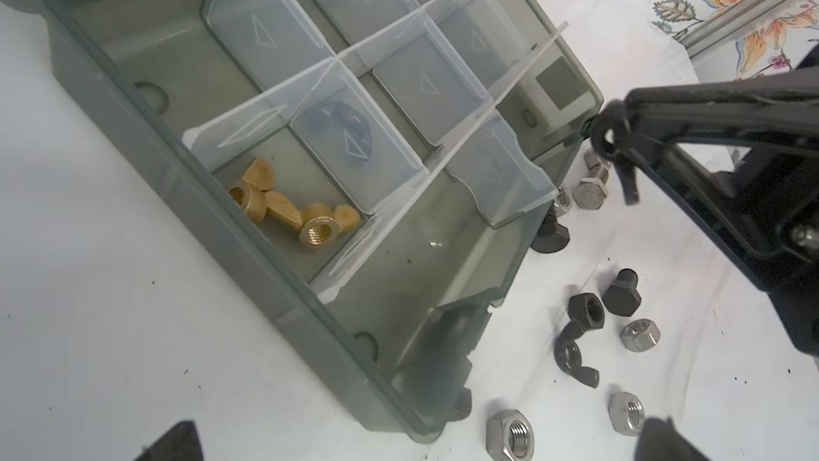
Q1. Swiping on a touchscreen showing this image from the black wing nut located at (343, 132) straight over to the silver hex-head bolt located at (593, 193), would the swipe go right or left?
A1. right

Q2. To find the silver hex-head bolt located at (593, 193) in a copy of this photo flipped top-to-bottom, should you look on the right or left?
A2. right

